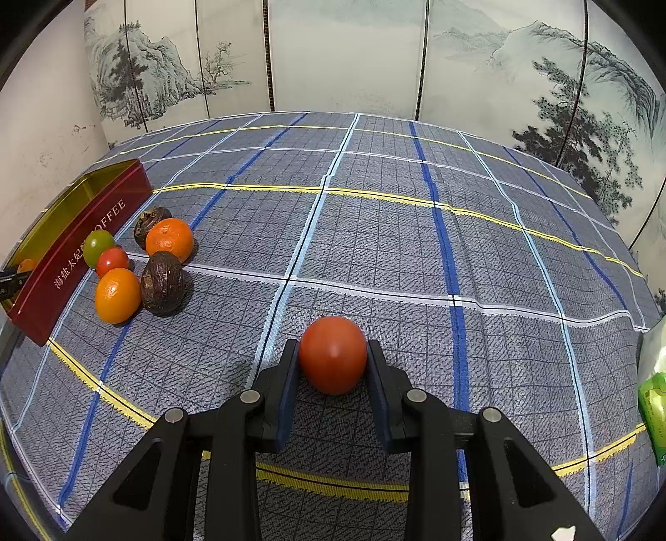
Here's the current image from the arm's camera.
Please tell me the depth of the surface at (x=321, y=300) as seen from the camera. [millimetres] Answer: 149 millimetres.
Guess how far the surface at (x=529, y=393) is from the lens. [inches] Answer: 4.0 inches.
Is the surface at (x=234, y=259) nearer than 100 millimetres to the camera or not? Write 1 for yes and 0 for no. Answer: 0
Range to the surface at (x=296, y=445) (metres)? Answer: 0.098 metres.
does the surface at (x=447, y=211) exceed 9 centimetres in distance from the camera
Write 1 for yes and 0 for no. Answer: 1
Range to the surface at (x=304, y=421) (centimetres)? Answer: 10.6 centimetres.
